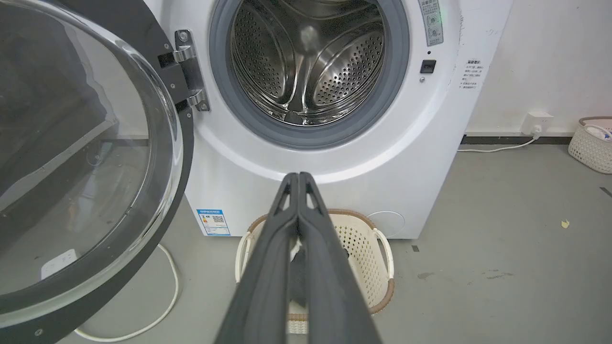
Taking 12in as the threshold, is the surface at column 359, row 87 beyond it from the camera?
yes
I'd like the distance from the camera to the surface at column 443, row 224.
Estimated at 71.7cm.
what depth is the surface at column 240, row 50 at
I'd estimate 42.7cm.
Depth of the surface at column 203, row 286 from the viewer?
Maybe 58.7cm.
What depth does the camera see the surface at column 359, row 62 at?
It's 43.3cm away.
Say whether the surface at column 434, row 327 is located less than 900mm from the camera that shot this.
yes
